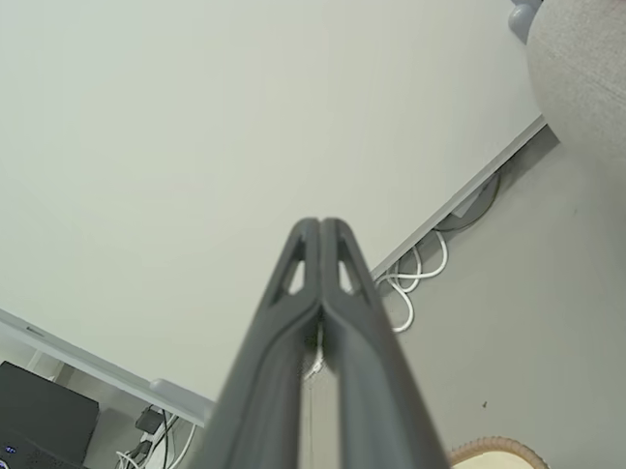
1. Need depth of the point at (171, 377) from the camera. [cm]
The distance between the camera and the point at (171, 377) comes out to 100.9 cm.
2. Can you estimate how far the point at (166, 103) is from the point at (552, 2) (cm)?
The Euclidean distance from the point at (552, 2) to the point at (166, 103) measures 51.9 cm.
3. Guess how far the point at (90, 314) is from the lens. [cm]
From where the picture was taken, the point at (90, 314) is about 90.4 cm away.
4. Let me know the depth of the point at (476, 360). [cm]
Relative to the camera, the point at (476, 360) sits at a depth of 69.4 cm.
5. Calculate the distance from the point at (90, 314) to the point at (160, 146). [cm]
The estimated distance from the point at (160, 146) to the point at (90, 314) is 38.2 cm.
